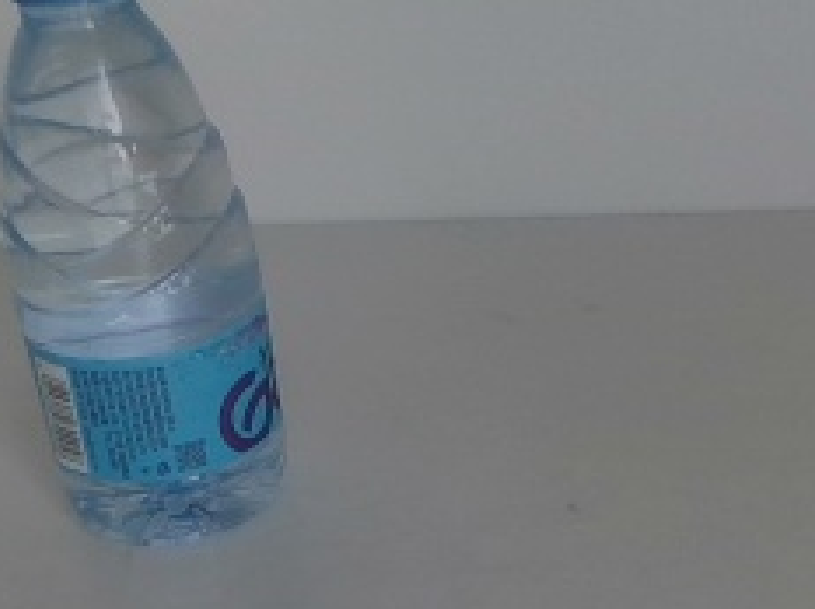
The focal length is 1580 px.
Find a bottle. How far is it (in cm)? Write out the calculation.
Location: (124, 236)
Endpoints: (8, 255), (239, 199)
Size in pixels = √((239 − 8)² + (255 − 199)²) = 238 px
Actual size ≈ 5.9 cm
Depth = focal length × actual size / size in pixels = 1580 × 5.9 / 238 = 39.2 cm
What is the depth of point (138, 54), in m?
0.378
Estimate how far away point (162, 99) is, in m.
0.383
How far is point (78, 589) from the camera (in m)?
0.430
